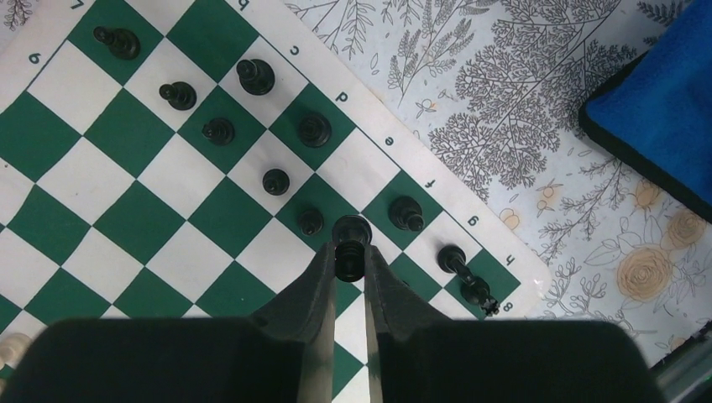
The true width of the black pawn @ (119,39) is 1.4 cm.
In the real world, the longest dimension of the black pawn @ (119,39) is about 2.0 cm.
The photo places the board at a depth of 21.6 cm.
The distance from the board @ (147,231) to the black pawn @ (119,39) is 10.7 cm.
